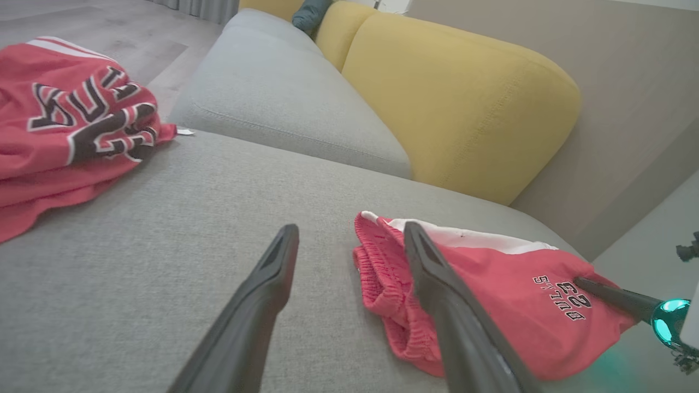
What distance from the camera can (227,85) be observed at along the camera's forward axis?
557 millimetres

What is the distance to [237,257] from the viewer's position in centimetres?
20.3

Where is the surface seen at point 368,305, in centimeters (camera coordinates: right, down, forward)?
(1.4, 7.4, 20.3)

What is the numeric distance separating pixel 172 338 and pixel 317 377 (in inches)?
3.43

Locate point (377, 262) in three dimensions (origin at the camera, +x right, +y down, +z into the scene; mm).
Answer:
(22, 44, 218)

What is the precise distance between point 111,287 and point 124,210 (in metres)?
0.069

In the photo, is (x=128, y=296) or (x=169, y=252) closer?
(x=128, y=296)

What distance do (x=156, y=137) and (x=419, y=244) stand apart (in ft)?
0.921

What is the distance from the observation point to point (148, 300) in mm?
157

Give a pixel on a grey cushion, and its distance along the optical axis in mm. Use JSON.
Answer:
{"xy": [284, 93], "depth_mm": 626}

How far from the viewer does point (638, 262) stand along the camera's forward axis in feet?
2.302

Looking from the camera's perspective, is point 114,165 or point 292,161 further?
point 292,161

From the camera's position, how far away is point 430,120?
740 millimetres

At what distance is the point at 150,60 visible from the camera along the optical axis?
1.408 m

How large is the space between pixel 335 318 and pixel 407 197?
250 millimetres

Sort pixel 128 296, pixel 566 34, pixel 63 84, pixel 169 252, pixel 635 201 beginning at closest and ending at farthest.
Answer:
1. pixel 128 296
2. pixel 169 252
3. pixel 63 84
4. pixel 635 201
5. pixel 566 34

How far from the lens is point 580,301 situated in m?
0.290

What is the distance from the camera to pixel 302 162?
38.3 cm

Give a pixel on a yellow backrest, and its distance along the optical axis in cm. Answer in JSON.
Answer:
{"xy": [464, 108], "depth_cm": 64.0}
